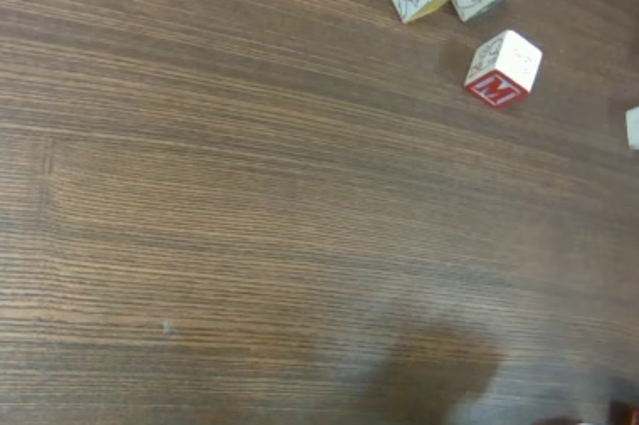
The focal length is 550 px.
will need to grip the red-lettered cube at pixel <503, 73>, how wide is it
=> around 3.9 cm
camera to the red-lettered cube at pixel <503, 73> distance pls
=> around 33.8 cm
